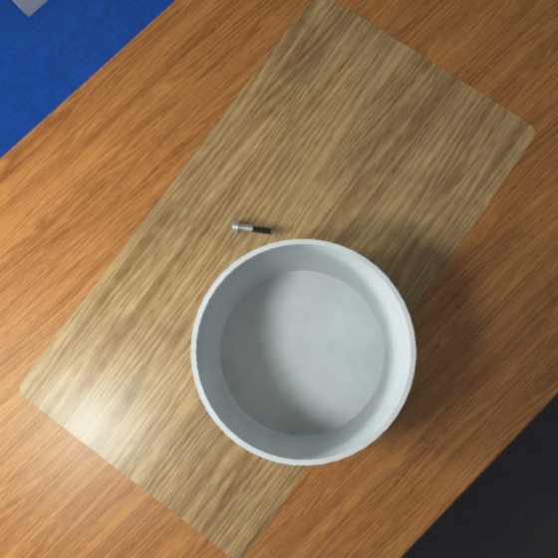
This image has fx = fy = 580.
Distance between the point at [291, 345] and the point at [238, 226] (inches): 5.6
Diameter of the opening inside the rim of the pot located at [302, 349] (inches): 7.6
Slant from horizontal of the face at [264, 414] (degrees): 0
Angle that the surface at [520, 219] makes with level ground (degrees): 0
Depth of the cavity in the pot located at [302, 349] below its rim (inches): 4.2
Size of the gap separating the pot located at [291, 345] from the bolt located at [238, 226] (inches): 1.5
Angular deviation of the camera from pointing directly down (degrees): 8
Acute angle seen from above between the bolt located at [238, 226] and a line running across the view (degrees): 9
